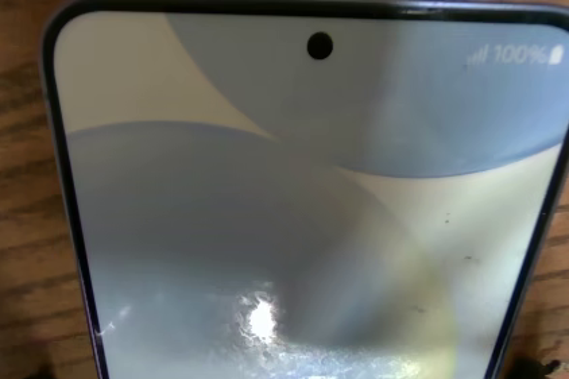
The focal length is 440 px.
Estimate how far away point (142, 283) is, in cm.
7.4
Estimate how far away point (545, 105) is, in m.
0.061
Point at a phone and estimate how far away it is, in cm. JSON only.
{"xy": [316, 147], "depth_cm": 6.3}
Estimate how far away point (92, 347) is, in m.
0.090
